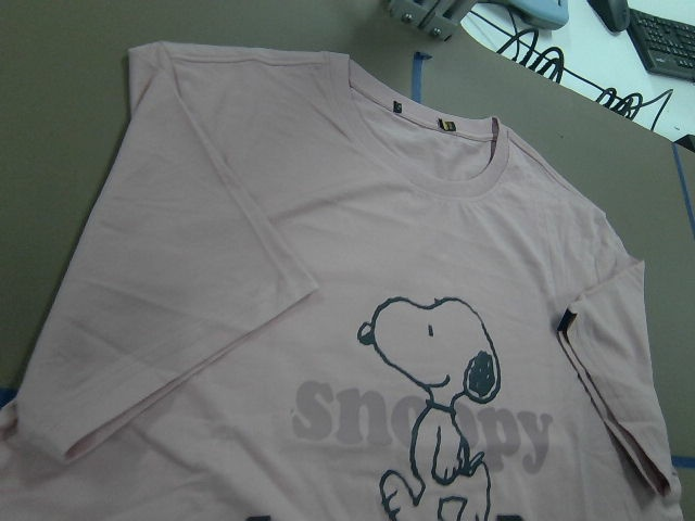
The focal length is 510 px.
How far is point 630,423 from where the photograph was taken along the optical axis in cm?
41.8

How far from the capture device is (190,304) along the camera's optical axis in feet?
0.95

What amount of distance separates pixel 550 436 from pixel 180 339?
0.926ft

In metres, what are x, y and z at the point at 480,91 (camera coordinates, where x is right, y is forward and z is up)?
(0.130, 0.498, 0.169)

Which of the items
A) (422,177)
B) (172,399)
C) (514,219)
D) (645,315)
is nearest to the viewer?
(172,399)

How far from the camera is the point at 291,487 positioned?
0.922 feet

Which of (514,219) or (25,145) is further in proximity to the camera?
(514,219)

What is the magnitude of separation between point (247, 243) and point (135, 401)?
0.11 metres

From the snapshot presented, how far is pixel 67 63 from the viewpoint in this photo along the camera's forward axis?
30.6cm

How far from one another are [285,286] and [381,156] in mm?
143

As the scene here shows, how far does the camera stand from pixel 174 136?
0.32 m

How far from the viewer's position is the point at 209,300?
29.5cm

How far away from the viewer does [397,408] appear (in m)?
0.33

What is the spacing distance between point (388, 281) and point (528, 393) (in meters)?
0.14

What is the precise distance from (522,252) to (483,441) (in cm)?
17.1

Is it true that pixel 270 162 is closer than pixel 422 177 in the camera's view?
Yes

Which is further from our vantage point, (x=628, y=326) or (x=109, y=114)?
(x=628, y=326)

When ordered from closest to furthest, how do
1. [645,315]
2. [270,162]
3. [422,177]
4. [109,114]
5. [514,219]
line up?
[109,114] < [270,162] < [422,177] < [514,219] < [645,315]

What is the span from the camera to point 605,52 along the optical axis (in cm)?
86.8

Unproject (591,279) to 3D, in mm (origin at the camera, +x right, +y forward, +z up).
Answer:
(228, 473, -15)

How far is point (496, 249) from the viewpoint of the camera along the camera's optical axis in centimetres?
42.9

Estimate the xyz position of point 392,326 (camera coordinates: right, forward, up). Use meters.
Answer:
(0.031, 0.351, -0.044)

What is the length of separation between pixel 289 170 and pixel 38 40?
16.9cm
